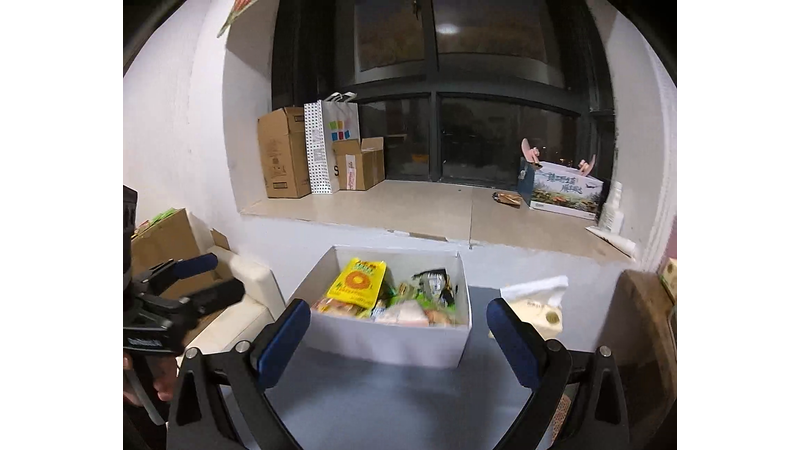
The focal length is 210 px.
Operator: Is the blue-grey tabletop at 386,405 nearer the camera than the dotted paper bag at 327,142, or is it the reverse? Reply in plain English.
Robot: Of the blue-grey tabletop at 386,405 and the dotted paper bag at 327,142, the shallower in depth is the blue-grey tabletop.
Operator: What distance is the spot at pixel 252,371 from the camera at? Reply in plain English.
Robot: Measured from the camera, the spot at pixel 252,371 is 5.6 cm away.
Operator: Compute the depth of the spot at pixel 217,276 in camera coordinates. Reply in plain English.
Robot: The camera sees the spot at pixel 217,276 at a depth of 94.4 cm.
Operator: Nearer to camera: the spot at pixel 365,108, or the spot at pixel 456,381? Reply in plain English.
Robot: Between the spot at pixel 365,108 and the spot at pixel 456,381, the one closer to the camera is the spot at pixel 456,381.
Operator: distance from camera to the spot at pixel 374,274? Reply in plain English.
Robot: In camera coordinates, the spot at pixel 374,274 has a depth of 41.5 cm.
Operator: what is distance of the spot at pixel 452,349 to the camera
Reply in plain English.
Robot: From the viewpoint of this photo, the spot at pixel 452,349 is 28.1 cm away.
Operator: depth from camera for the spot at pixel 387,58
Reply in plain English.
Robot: The depth at the spot at pixel 387,58 is 76.9 cm.
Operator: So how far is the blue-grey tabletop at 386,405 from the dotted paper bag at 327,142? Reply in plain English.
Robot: The estimated distance from the dotted paper bag at 327,142 to the blue-grey tabletop at 386,405 is 86.2 cm.
